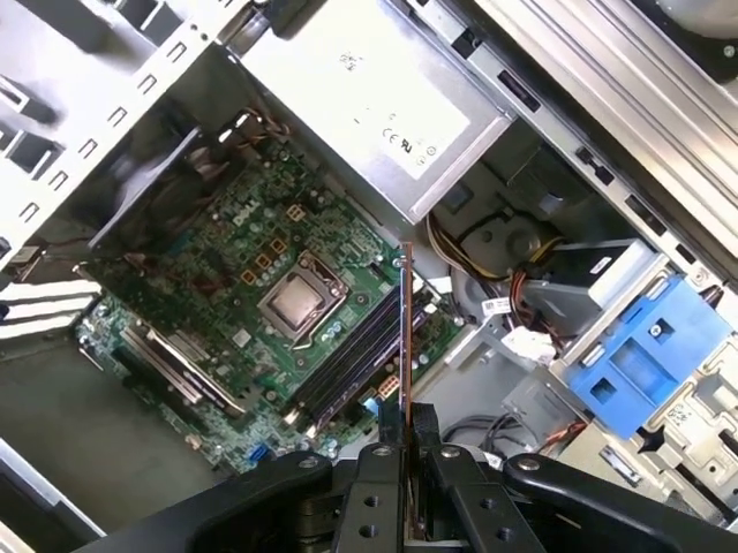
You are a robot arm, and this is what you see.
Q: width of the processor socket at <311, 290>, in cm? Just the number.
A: 6.6
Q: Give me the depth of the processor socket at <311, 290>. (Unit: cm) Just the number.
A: 38.5
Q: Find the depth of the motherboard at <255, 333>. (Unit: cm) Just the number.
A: 39.2
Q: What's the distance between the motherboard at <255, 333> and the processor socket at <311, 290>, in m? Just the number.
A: 0.062
